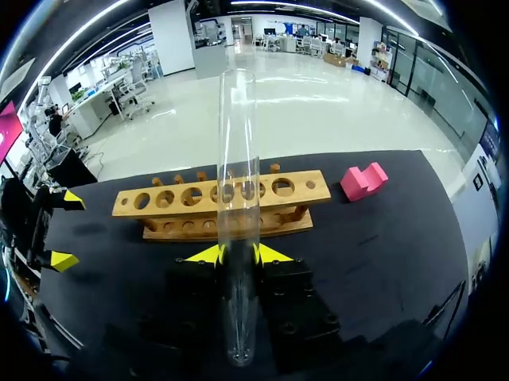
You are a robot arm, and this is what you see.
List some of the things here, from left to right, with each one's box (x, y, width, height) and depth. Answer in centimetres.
1. wooden test tube rack: [112, 164, 219, 77]; 14.7 cm
2. office chair: [119, 59, 36, 61]; 208.1 cm
3. cardboard box: [324, 53, 22, 14]; 376.6 cm
4. pink plastic block: [340, 163, 48, 39]; 21.4 cm

